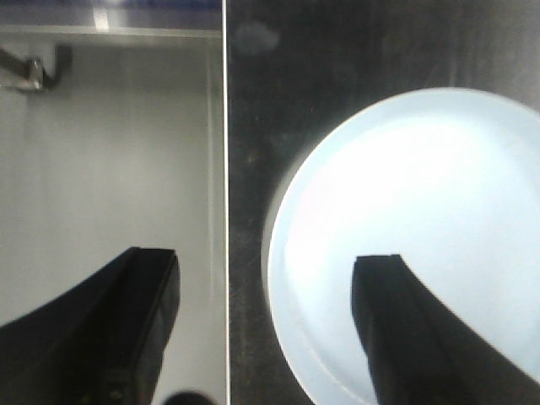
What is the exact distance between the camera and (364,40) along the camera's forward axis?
23.3 centimetres

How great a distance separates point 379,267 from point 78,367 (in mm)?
71

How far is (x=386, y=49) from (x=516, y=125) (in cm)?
8.2

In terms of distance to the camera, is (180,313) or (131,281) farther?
(180,313)

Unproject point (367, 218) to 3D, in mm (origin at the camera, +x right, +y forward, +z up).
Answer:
(60, 230, -18)

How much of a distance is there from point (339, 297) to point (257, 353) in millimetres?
56

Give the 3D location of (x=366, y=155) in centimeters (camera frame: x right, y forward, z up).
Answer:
(5.9, 22.9, 1.6)

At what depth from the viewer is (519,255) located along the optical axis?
0.238m

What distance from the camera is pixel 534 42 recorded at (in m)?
0.239

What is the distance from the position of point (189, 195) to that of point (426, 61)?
0.840m

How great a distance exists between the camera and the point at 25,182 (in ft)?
3.347

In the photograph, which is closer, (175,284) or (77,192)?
(175,284)

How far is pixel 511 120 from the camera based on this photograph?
0.227 m

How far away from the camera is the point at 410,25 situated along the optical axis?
9.22 inches

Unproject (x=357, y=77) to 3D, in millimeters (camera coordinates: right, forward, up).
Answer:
(55, 234, 61)

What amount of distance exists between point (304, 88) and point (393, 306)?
0.162 meters

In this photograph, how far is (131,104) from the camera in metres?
1.017

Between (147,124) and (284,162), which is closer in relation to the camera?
(284,162)

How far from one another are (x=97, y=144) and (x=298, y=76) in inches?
34.81

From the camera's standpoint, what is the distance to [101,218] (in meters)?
1.019

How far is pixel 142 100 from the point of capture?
1023 millimetres

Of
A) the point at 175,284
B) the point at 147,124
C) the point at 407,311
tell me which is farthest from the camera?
the point at 147,124

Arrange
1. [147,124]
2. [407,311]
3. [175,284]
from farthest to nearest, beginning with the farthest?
[147,124] > [175,284] > [407,311]
